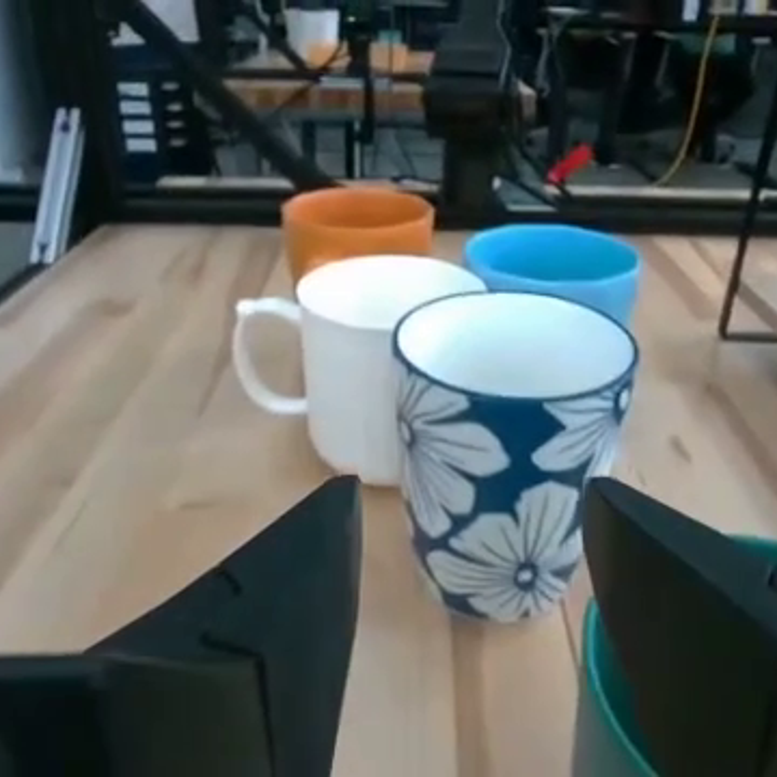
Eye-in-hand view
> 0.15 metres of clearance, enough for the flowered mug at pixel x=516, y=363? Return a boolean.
True
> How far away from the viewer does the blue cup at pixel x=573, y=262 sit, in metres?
0.390
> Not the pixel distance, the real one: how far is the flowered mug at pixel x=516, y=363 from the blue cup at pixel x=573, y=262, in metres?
0.141
